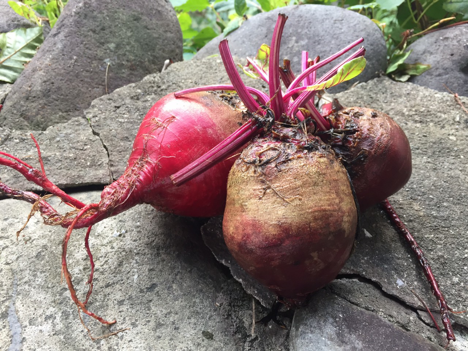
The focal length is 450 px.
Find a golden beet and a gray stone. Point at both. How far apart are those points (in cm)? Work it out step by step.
Golden beet: pixel (290, 213), depth ≈ 25.7 cm
Gray stone: pixel (309, 37), depth ≈ 45.0 cm
Offset across the image ≈ 16.6 cm
Depth offset = 45.0 - 25.7 = 19.3 cm
Straight-line distance = √(offset across the image² + depth offset²) = √(16.6² + 19.3²) = 25.5 cm
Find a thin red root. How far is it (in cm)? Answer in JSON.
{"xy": [424, 266], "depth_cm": 30.8}
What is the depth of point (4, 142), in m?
0.38
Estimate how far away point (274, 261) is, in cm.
25.9
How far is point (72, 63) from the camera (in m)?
0.41
